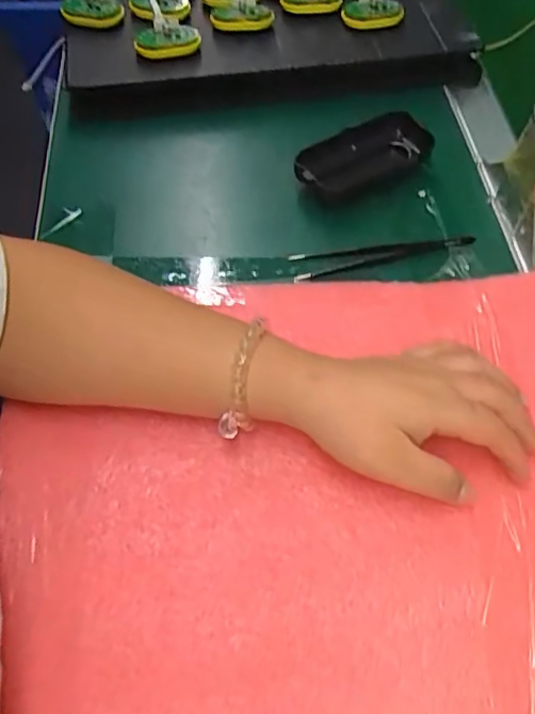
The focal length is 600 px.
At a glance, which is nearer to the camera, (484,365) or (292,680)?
(292,680)

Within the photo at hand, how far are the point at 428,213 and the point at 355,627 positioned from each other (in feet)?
0.99

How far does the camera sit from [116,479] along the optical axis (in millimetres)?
338

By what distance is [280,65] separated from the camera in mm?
514

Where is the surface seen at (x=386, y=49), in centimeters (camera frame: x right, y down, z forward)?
(10.6, -27.3, 52.5)

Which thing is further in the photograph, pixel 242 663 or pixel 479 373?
pixel 479 373

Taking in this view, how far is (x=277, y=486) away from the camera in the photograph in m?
0.34

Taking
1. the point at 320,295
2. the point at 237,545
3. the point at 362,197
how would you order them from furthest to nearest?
the point at 362,197, the point at 320,295, the point at 237,545

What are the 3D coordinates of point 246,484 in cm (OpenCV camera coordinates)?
(-1.2, 7.1, 34.0)

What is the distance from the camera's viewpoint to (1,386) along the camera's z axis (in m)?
0.35

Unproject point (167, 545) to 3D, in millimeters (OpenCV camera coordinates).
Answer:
(-52, 99, 321)

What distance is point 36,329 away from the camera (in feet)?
1.06

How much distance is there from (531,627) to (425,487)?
0.276 ft

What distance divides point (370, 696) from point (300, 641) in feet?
0.13

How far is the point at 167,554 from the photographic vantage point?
319mm

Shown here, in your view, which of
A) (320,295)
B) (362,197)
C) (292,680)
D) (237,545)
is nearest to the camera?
(292,680)

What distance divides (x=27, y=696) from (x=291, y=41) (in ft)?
1.71

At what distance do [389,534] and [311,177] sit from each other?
10.19 inches

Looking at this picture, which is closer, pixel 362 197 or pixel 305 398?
pixel 305 398

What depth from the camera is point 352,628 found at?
0.30 m

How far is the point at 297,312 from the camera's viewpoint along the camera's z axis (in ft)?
1.32

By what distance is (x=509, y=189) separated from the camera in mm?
442

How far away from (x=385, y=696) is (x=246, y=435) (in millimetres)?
146
